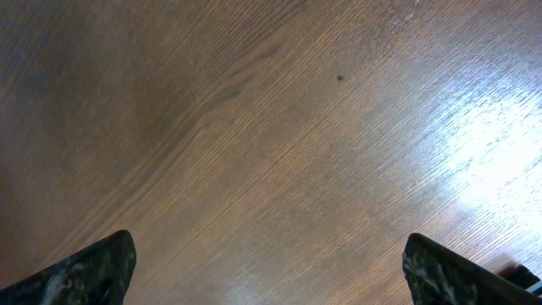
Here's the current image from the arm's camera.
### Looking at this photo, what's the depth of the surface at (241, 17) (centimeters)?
Roughly 24.7 centimetres from the viewpoint.

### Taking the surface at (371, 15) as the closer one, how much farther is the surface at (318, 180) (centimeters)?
Roughly 3.9 centimetres farther from the camera.

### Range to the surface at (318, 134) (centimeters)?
Its depth is about 26.4 centimetres.

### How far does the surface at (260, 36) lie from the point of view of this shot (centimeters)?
Depth: 24.9 centimetres.

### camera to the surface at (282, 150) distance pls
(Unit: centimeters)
Its depth is about 27.1 centimetres.

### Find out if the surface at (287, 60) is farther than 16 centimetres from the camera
Yes.

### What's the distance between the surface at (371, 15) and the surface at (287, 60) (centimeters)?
Close to 8.1 centimetres.

